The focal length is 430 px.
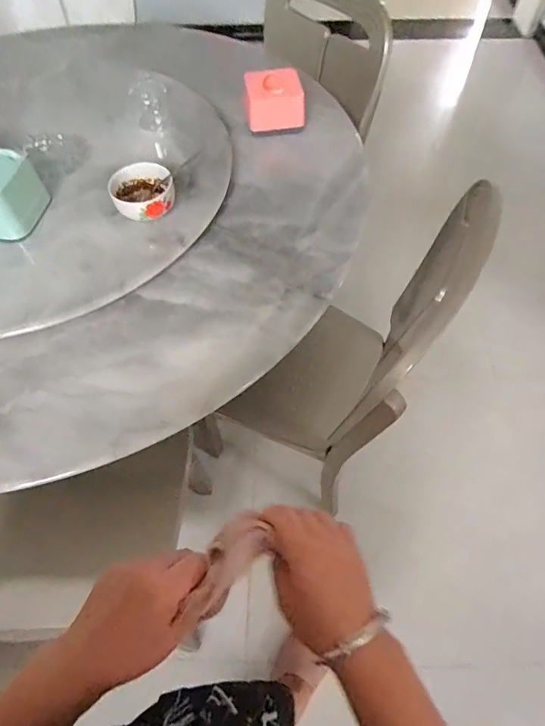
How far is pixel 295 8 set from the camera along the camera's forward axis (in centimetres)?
109.2

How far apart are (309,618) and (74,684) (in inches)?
6.11

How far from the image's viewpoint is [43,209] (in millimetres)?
736

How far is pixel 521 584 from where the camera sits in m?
1.908

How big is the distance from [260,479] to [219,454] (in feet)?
0.511

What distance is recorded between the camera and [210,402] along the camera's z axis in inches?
23.89

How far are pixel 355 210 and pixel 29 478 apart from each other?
0.691 meters

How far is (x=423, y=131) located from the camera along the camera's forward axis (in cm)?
234.0

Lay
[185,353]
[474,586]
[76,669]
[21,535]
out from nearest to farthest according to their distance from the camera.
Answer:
[76,669]
[185,353]
[21,535]
[474,586]

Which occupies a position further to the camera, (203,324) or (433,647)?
(433,647)

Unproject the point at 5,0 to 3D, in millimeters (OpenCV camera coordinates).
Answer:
(-718, -977, 1163)

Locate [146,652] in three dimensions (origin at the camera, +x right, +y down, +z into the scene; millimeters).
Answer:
(-86, 198, 295)

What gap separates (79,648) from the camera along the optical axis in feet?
0.932

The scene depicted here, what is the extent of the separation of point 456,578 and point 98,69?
2.358 metres

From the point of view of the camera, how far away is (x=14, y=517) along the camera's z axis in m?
0.819

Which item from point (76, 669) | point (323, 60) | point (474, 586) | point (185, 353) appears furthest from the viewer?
point (474, 586)

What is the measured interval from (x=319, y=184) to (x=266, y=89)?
0.224 metres

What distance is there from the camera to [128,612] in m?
0.291

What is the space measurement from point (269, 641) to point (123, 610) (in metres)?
0.983

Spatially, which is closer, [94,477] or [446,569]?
[94,477]

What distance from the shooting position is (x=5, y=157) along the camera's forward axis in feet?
2.197

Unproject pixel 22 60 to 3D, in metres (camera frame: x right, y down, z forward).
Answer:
(-0.585, -0.707, 1.011)

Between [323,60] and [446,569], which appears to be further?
[446,569]
